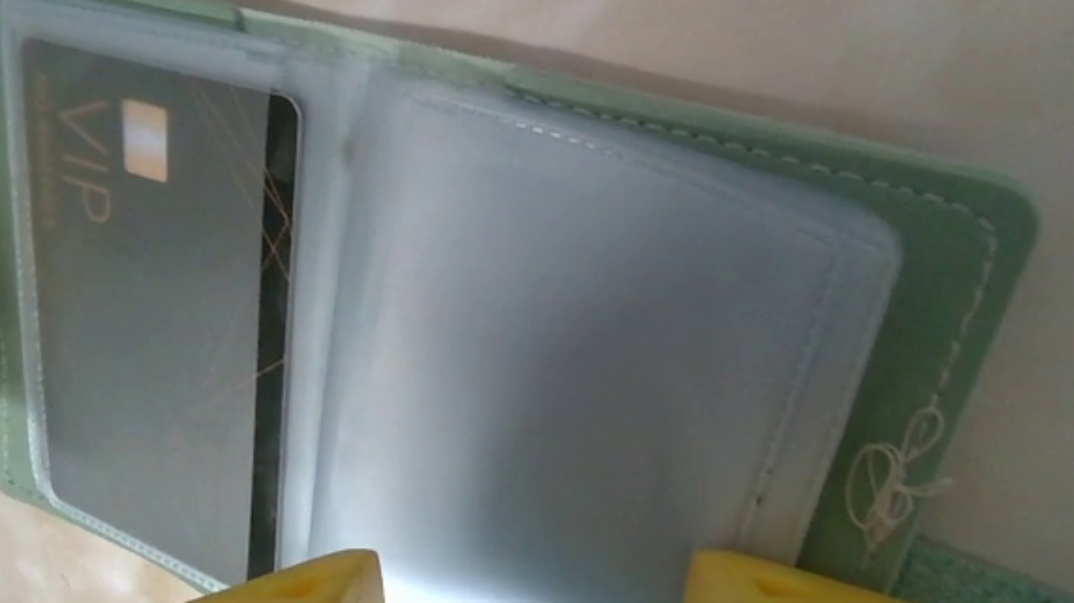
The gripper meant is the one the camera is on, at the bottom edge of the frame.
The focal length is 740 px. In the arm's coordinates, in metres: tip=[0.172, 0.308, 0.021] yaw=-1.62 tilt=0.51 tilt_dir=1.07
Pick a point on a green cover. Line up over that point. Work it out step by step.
Green cover: pixel (966, 222)
Where the gripper would land: (564, 554)
Gap right in the picture ~ 0.043 m
Gap up in the picture ~ 0.047 m
Picture right, in the arm's axes = (cos(yaw), sin(yaw)) = (cos(-1.62), sin(-1.62)) = (-0.049, -0.999)
Picture up, in the arm's axes = (-sin(yaw), cos(yaw)) = (0.999, -0.049)
Move = gap right * picture right + gap up * picture up = 0.043 * (-0.049, -0.999) + 0.047 * (0.999, -0.049) = (0.045, -0.045) m
Target = tip + move = (0.172, 0.308) + (0.045, -0.045) = (0.217, 0.263) m
Length of the move = sqrt(0.045**2 + (-0.045)**2) = 0.064 m
Lined up to begin with (within 0.02 m)? 0.064 >= 0.02, so no
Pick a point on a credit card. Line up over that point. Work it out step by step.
Credit card: pixel (160, 168)
Where the gripper would land: (564, 554)
Gap right in the picture ~ -0.064 m
Gap up in the picture ~ 0.051 m
Picture right, in the arm's axes = (cos(yaw), sin(yaw)) = (cos(-1.62), sin(-1.62)) = (-0.049, -0.999)
Picture up, in the arm's axes = (-sin(yaw), cos(yaw)) = (0.999, -0.049)
Move = gap right * picture right + gap up * picture up = -0.064 * (-0.049, -0.999) + 0.051 * (0.999, -0.049) = (0.054, 0.061) m
Target = tip + move = (0.172, 0.308) + (0.054, 0.061) = (0.226, 0.369) m
Length of the move = sqrt(0.054**2 + 0.061**2) = 0.081 m
Lined up to begin with (within 0.02 m)? 0.081 >= 0.02, so no
